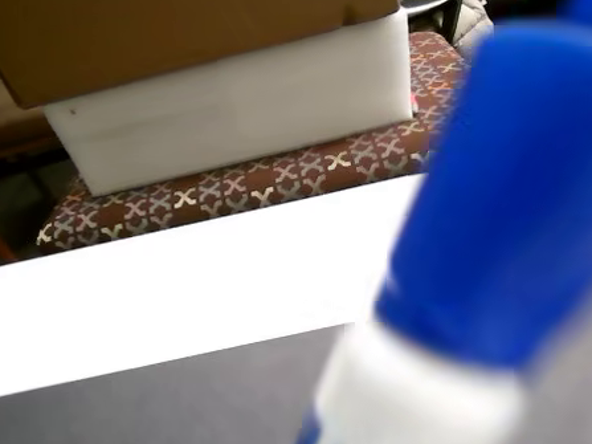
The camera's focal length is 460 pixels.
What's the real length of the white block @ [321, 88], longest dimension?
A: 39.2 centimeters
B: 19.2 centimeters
A: 39.2 centimeters

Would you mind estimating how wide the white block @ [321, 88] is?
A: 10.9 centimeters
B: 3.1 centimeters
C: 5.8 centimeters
A: 10.9 centimeters

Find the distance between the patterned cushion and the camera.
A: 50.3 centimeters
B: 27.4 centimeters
A: 50.3 centimeters

